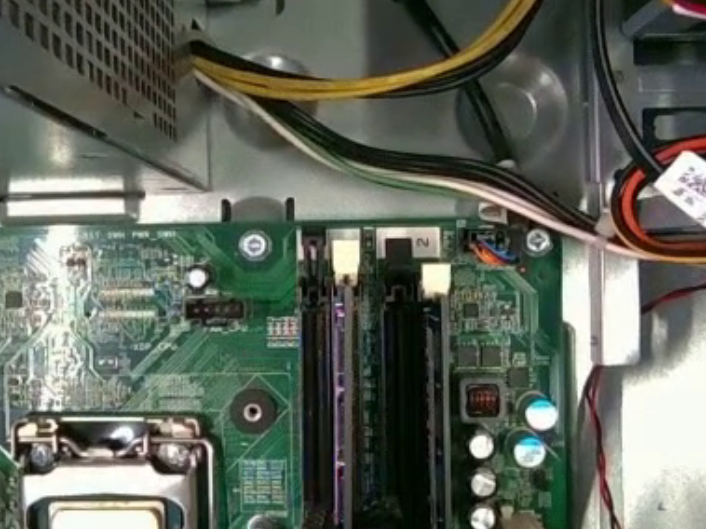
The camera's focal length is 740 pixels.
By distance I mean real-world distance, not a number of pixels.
Measured point to point, point (431, 306) and point (155, 384) are 74 mm apart.
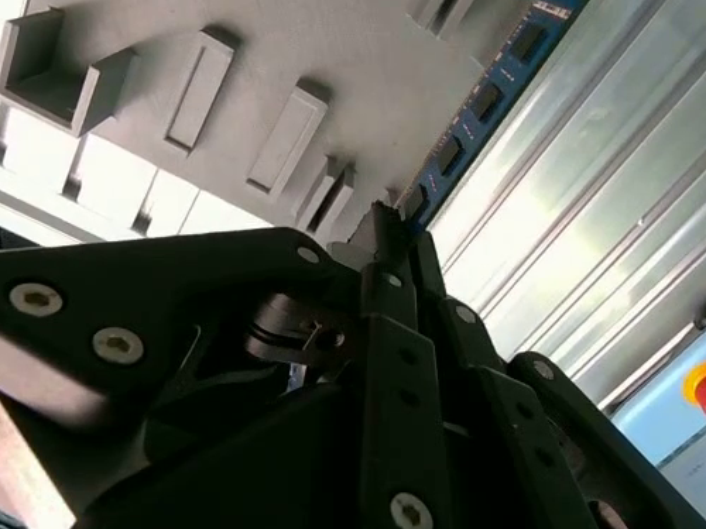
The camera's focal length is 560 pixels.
Measured point to point, point (79, 305) and point (315, 81) are 209 mm apart.
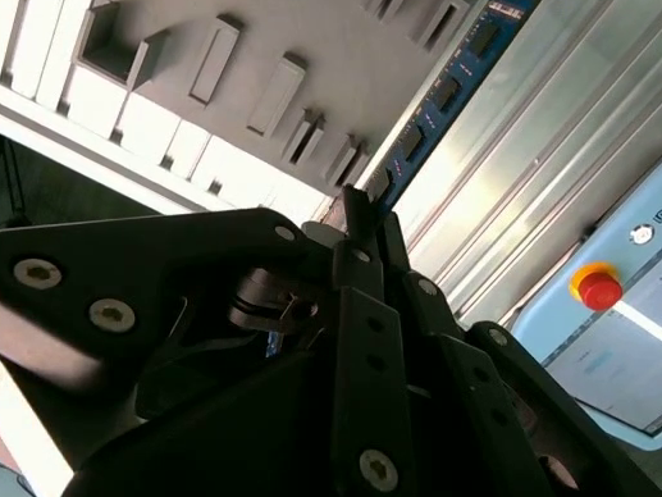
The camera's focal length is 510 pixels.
Measured point to point, point (634, 187) and point (465, 127) are 139 mm apart.
